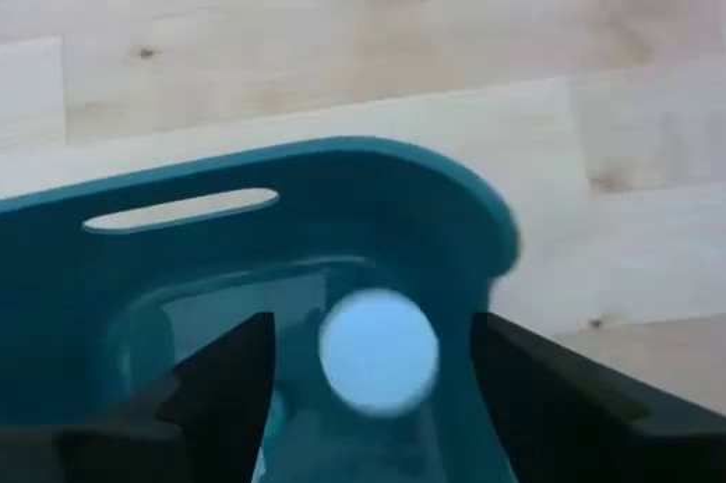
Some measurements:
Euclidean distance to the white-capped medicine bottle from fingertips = 1.0 cm
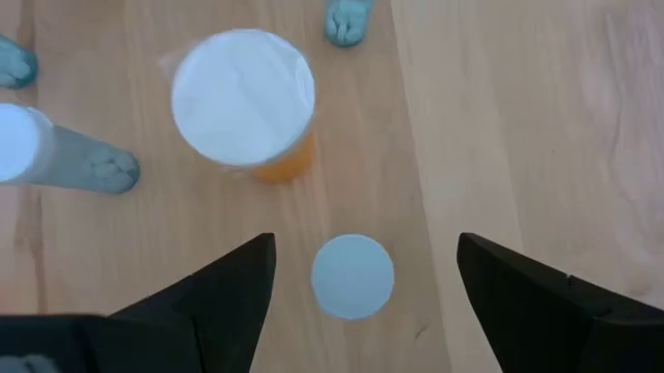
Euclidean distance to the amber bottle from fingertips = 6.0 cm
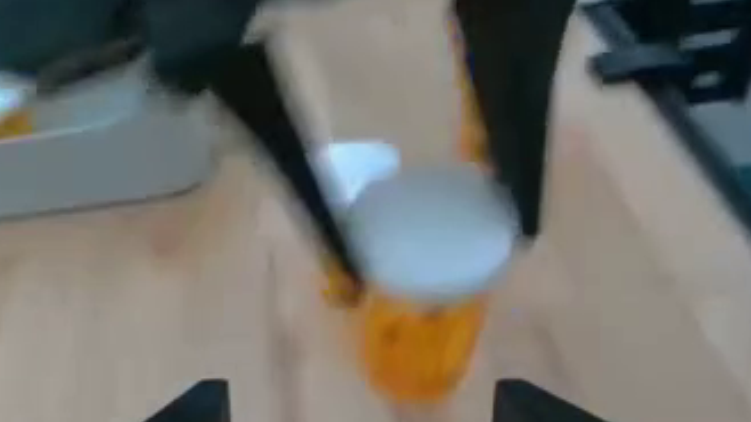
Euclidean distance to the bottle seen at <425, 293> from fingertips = 8.0 cm
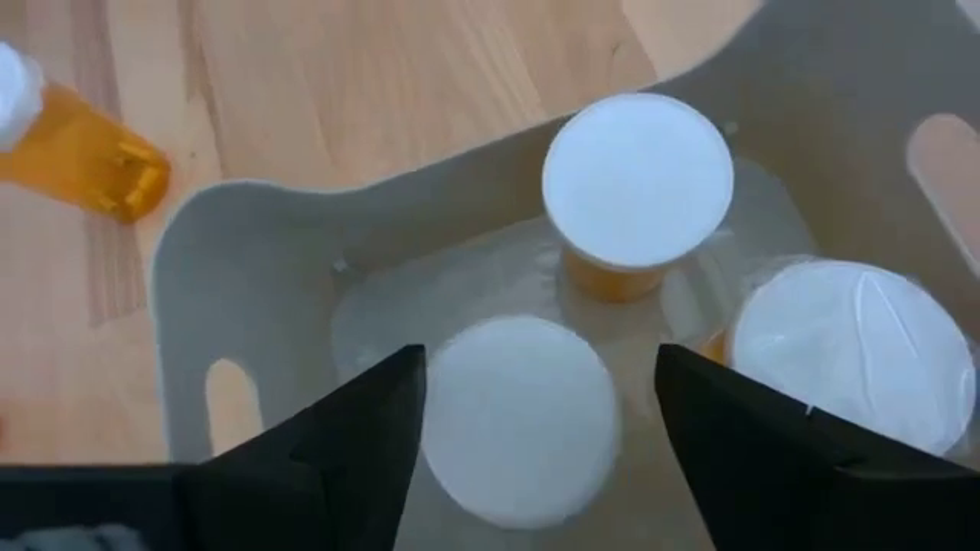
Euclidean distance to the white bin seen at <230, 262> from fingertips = 9.0 cm
